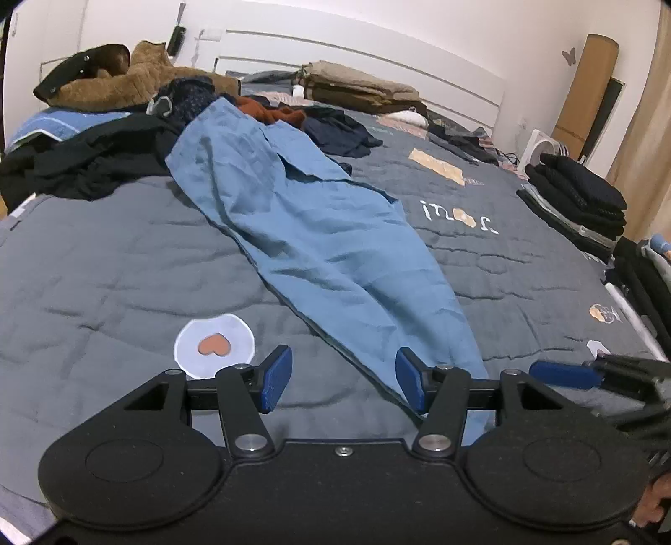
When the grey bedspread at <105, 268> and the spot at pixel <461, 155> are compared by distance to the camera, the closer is the grey bedspread at <105, 268>.
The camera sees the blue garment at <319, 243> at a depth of 362 mm.
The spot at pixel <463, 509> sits 40 mm from the camera.
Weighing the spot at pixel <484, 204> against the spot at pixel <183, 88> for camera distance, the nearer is the spot at pixel <183, 88>.
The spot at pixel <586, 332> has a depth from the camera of 413 mm.
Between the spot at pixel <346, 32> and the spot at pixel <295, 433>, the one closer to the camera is the spot at pixel <295, 433>.
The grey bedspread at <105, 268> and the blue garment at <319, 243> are 243 mm apart.
